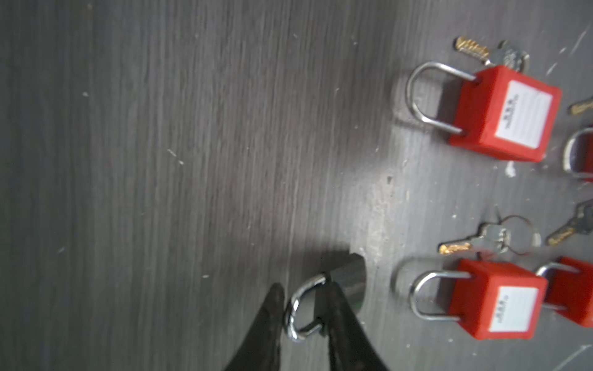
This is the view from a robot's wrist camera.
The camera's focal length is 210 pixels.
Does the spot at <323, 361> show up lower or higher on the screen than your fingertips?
lower
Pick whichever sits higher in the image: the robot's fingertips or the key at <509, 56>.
the key at <509, 56>
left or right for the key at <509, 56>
right
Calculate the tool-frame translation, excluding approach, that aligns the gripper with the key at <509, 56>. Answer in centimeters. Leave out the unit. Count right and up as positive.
[12.8, 9.3]
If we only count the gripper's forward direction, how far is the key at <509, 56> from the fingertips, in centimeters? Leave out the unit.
8.1
